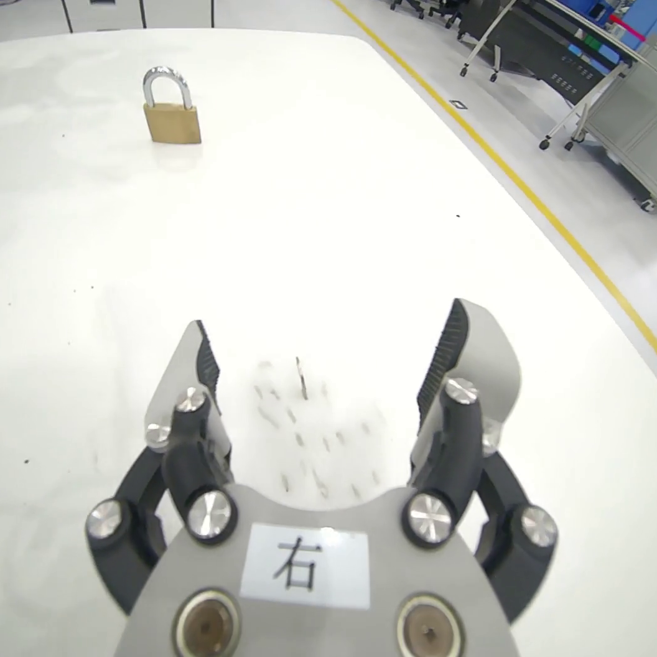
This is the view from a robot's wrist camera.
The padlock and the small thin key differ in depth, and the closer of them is the small thin key.
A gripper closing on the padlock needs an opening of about 4 cm.
